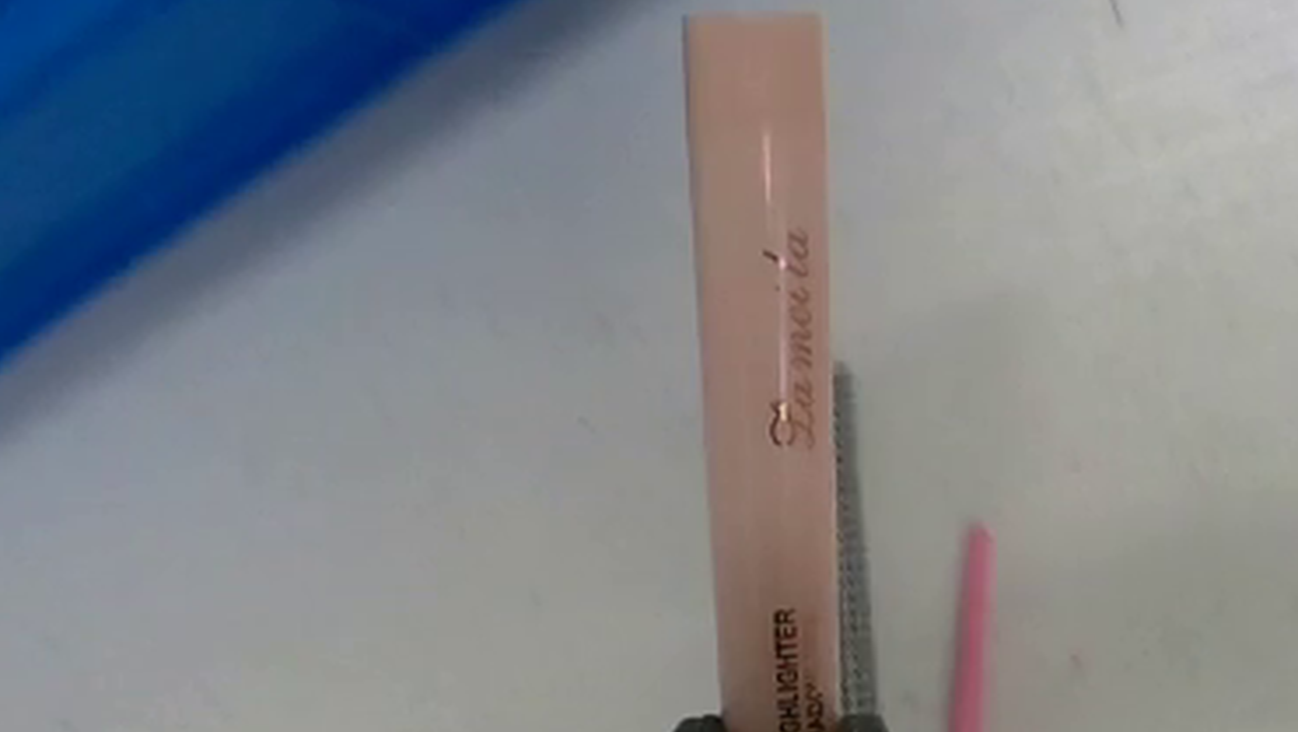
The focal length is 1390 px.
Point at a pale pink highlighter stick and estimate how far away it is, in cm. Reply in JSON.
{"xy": [774, 348], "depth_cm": 13.2}
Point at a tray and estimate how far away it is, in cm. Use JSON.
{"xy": [236, 33], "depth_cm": 22.5}
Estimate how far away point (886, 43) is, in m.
0.249
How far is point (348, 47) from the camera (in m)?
0.251
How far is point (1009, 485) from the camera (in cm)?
25.5
